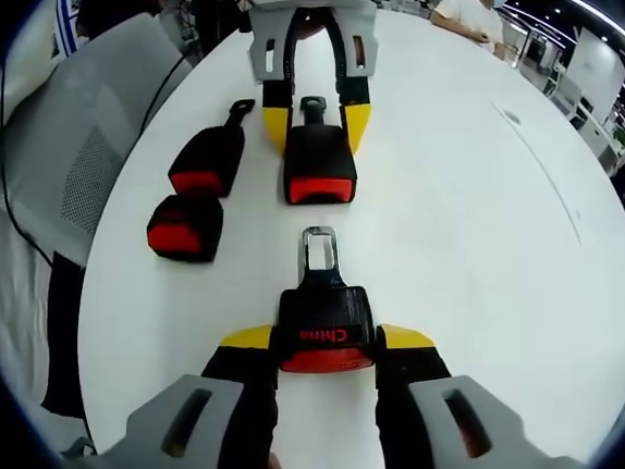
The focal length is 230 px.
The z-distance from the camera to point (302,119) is 23.2 cm.
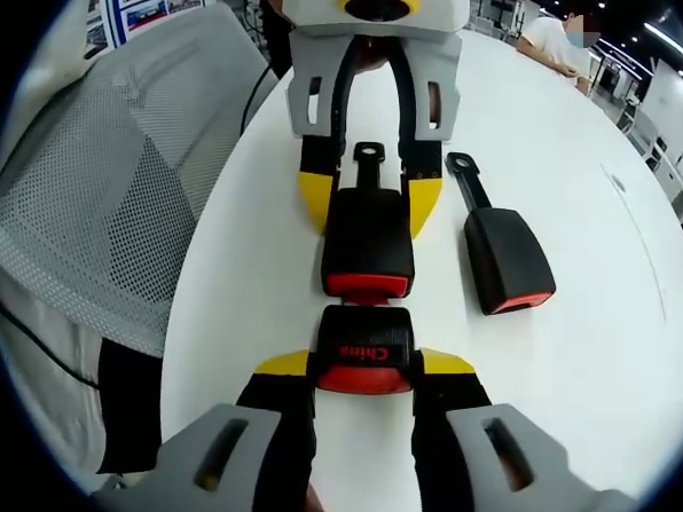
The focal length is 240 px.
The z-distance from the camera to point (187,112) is 20.4 cm.
